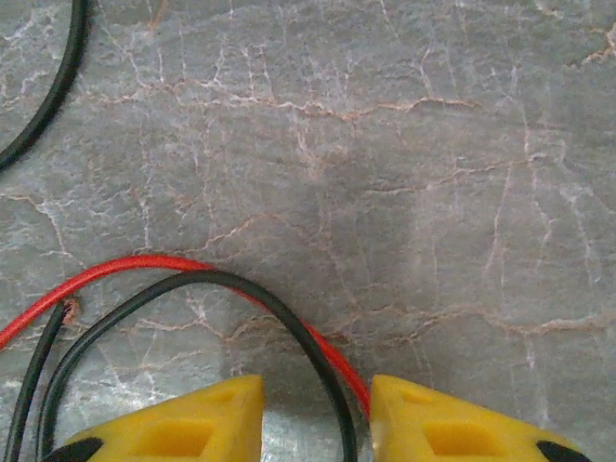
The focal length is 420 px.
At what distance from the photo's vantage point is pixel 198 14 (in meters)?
0.10

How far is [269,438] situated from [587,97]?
115mm

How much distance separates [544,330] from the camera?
0.10 metres

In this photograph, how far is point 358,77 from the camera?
0.10m

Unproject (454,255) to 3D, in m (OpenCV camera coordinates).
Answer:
(0.036, 0.006, 0.102)

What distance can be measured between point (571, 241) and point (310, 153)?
6.6cm

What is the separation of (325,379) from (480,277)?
0.04 m

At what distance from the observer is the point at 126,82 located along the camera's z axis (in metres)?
0.11

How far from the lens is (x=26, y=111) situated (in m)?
0.11

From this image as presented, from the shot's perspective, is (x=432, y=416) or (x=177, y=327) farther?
(x=177, y=327)

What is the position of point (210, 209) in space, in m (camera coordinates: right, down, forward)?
(-0.024, -0.005, 0.107)

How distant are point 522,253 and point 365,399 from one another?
0.05 meters

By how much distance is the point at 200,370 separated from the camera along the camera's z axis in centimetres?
11.0

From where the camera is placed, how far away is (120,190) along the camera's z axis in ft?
0.36

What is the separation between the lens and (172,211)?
10.8cm

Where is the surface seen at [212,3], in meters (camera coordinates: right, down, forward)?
(-0.023, -0.056, 0.104)

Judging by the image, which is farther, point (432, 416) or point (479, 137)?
point (479, 137)

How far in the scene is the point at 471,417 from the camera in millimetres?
70

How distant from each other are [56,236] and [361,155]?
8.1 centimetres

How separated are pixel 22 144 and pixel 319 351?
92 millimetres

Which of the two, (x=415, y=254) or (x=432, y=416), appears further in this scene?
(x=415, y=254)
